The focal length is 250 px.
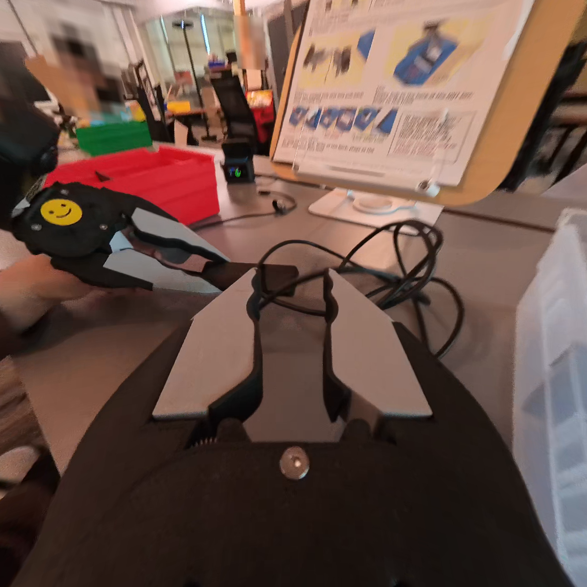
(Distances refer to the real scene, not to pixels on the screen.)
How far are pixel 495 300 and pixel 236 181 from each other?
23.80 inches

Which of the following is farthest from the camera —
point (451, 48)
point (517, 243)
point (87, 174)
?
point (87, 174)

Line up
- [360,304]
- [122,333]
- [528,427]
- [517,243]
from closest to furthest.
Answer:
[360,304], [528,427], [122,333], [517,243]

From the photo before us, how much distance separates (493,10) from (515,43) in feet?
0.151

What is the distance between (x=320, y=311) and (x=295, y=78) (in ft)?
1.263

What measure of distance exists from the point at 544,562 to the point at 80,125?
1.462 m

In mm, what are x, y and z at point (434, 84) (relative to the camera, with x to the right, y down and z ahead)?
(172, -254, 300)

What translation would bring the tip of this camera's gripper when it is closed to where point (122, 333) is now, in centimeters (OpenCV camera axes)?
(-18.3, 5.6, 11.1)

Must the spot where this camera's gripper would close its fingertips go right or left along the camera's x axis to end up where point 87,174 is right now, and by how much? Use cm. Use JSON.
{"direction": "left", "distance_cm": 39.4}

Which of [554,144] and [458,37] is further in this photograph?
[554,144]

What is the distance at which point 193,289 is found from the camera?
0.801 ft

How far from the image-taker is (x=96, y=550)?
0.039m

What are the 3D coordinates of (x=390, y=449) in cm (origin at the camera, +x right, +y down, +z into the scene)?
(2.1, 3.3, 5.2)

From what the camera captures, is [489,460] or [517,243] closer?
[489,460]

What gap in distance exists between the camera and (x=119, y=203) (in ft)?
0.766

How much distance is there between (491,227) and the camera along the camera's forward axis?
1.311 feet

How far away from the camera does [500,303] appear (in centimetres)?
27.0

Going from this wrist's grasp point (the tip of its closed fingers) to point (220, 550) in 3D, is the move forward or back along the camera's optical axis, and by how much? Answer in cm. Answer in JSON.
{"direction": "back", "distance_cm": 11.4}

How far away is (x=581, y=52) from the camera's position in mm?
1032

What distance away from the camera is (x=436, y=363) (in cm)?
7.7

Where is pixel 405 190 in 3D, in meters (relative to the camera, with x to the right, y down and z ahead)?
(0.143, -0.132, 0.314)

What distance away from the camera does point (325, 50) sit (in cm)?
36.3

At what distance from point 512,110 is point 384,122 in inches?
5.36

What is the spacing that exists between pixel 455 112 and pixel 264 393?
0.378 metres

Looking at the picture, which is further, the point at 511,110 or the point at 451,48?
the point at 451,48

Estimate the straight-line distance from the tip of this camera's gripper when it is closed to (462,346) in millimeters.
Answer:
187

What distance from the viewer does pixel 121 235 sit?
23.7 cm
